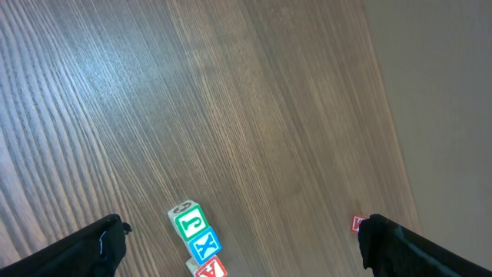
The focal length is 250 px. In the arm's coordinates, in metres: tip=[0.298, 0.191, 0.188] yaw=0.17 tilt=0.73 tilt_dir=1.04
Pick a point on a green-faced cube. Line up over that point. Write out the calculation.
Green-faced cube: pixel (187, 216)
Where the gripper would land: (152, 182)
Error right in the image: about 0.031 m
Error up in the image: about -0.034 m
Image right, in the arm's axes = (cos(yaw), sin(yaw)) = (cos(0.17), sin(0.17)) = (0.986, 0.169)
Image up, in the arm's axes = (-sin(yaw), cos(yaw)) = (-0.169, 0.986)
Move = error right * image right + error up * image up = 0.031 * (0.986, 0.169) + (-0.034) * (-0.169, 0.986) = (0.036, -0.028) m
Goal = tip + move = (0.298, 0.191) + (0.036, -0.028) = (0.334, 0.163) m
Distance to move = sqrt(0.036^2 + (-0.028)^2) = 0.046 m
Already lined up (within 0.02 m)? 0.046 >= 0.02, so no
